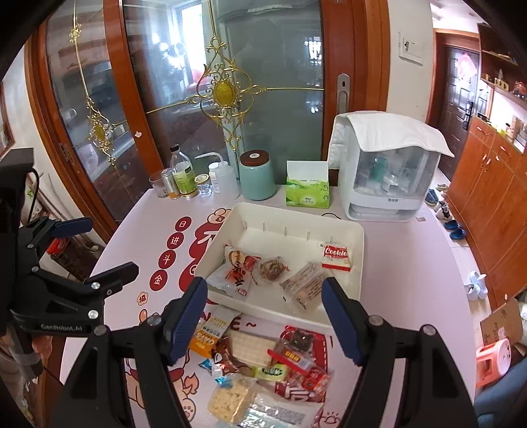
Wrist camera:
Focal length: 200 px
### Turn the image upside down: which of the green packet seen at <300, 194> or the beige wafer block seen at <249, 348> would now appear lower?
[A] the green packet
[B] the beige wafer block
A

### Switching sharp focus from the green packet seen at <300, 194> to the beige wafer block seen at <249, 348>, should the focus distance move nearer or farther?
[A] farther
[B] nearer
B

